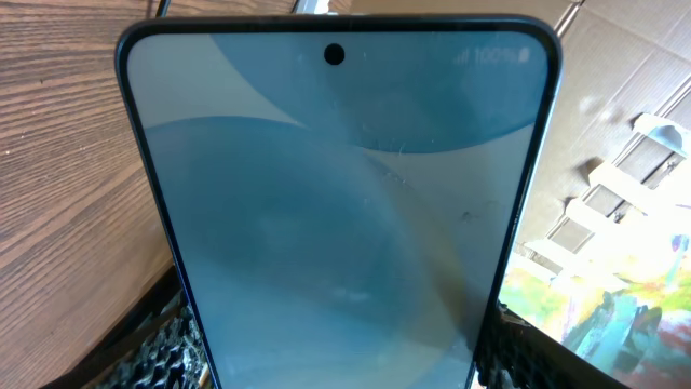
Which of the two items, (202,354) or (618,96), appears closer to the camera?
(202,354)

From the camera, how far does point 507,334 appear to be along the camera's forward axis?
79 mm

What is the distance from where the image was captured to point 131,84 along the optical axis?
0.060 meters

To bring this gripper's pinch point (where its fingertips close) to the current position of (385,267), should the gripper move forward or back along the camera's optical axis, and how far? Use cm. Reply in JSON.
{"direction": "back", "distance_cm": 1.7}

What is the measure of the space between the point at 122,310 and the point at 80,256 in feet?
0.462

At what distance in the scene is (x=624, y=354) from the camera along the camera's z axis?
3.771 ft

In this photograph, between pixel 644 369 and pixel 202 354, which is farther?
pixel 644 369

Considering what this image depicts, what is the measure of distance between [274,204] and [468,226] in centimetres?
4.0

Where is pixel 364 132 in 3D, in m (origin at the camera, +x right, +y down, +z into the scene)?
(0.003, -0.011, 0.064)

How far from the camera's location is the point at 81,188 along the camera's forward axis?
21.8 centimetres

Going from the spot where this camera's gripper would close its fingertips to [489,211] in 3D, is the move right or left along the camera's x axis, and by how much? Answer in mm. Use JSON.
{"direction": "right", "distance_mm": 30}

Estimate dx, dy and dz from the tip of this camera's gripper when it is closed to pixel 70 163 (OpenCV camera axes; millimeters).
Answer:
(-158, -52, 105)

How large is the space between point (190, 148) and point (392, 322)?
0.199ft

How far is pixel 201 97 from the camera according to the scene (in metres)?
0.061

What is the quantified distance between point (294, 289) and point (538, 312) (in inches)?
50.32

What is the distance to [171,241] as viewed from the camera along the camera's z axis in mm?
76

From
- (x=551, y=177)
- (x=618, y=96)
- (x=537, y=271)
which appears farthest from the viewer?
(x=537, y=271)

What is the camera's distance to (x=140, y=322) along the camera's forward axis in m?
0.392

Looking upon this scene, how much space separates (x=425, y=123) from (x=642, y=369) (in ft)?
5.201

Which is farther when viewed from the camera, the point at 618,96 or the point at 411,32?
the point at 618,96

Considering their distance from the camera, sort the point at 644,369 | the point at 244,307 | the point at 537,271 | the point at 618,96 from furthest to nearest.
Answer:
the point at 644,369 → the point at 537,271 → the point at 618,96 → the point at 244,307

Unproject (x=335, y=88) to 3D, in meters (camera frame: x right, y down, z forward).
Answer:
(-0.002, -0.018, 0.060)

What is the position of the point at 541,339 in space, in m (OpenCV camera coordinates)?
(0.040, 0.029, 0.070)

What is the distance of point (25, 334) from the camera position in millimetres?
231

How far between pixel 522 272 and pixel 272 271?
115.5cm

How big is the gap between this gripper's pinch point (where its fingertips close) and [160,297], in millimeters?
402

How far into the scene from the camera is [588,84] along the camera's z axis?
0.797 meters
